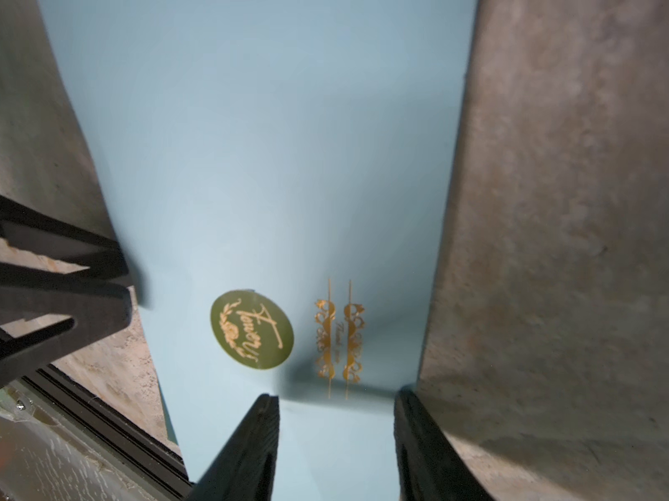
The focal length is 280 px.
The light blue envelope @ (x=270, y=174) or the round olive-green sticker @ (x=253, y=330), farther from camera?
the round olive-green sticker
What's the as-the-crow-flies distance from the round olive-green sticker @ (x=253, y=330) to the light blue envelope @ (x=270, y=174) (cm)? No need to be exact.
approximately 6cm
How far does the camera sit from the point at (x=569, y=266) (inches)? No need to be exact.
approximately 3in
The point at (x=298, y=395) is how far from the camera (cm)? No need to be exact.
approximately 11cm
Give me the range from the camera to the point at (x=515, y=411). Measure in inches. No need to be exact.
approximately 3in
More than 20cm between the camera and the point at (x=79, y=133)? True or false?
false
